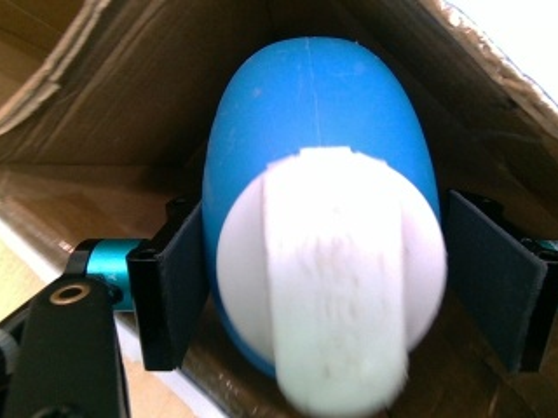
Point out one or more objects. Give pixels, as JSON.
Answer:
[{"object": "white cap", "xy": [319, 175]}]

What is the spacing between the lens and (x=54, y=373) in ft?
0.174

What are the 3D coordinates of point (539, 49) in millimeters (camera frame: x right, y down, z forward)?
(157, -96, 218)

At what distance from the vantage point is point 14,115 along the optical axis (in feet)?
0.288

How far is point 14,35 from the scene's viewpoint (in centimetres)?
18.0

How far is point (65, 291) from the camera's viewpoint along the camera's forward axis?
0.221ft

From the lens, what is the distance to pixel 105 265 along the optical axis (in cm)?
7.7

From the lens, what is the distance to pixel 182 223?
0.277 feet

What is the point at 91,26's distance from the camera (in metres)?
0.083

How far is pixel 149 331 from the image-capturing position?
7.6 centimetres
